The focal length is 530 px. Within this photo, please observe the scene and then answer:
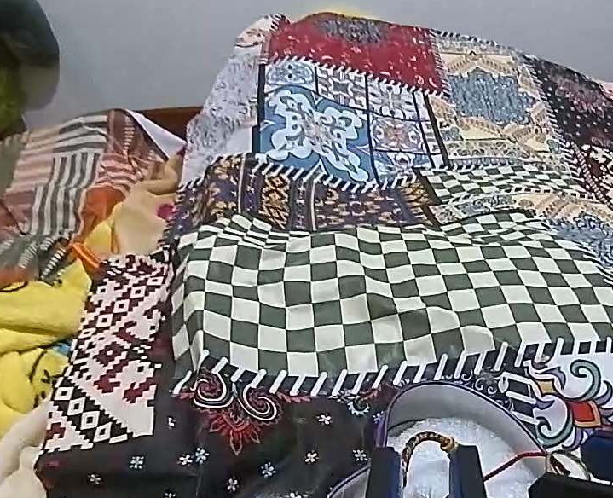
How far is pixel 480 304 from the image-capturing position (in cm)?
26.1

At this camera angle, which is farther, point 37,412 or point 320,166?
point 320,166

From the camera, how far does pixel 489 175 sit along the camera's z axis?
53.3 cm

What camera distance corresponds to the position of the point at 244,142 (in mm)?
538

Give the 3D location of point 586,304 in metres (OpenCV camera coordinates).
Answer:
(0.153, 0.028, 0.259)

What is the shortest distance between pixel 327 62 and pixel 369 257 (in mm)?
412

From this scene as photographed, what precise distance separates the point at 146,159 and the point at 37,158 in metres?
0.232

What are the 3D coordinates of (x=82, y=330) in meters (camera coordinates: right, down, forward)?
(-0.138, 0.043, 0.297)

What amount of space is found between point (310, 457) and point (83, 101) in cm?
161.7

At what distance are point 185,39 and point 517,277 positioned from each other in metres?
1.398

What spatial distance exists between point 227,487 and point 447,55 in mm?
699

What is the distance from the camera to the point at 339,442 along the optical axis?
21.9 centimetres

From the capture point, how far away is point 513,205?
418 millimetres

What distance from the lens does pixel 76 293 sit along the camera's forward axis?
0.406 metres

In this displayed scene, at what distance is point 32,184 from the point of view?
33.32 inches

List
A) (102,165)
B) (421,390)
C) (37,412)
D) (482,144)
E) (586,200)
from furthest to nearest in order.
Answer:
(102,165) > (482,144) > (586,200) > (37,412) > (421,390)

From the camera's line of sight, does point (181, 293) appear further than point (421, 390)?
Yes

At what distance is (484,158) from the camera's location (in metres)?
0.566

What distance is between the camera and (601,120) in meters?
0.659

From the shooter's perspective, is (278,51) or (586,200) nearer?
(586,200)

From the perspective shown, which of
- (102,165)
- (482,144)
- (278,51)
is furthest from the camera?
(102,165)

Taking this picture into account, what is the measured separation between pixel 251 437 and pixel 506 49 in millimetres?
746

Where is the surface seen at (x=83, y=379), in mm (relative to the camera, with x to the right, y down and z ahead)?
(-121, 63, 255)
